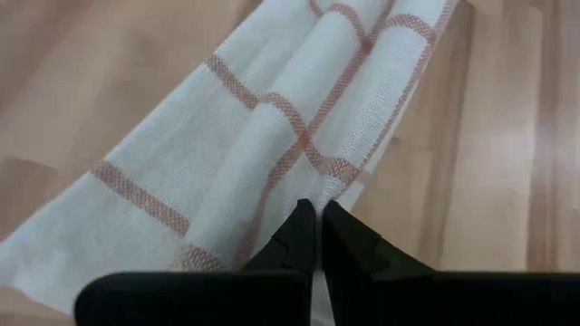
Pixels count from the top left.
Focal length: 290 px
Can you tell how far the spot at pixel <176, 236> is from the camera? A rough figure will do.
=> 12 centimeters
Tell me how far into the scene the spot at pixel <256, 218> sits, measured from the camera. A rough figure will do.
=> 12 centimeters
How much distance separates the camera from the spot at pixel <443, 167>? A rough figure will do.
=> 18 centimeters
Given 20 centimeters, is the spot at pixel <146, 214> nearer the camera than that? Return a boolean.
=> true
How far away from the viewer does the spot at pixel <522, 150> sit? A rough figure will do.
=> 20 centimeters
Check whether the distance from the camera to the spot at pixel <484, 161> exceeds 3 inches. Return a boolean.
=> true
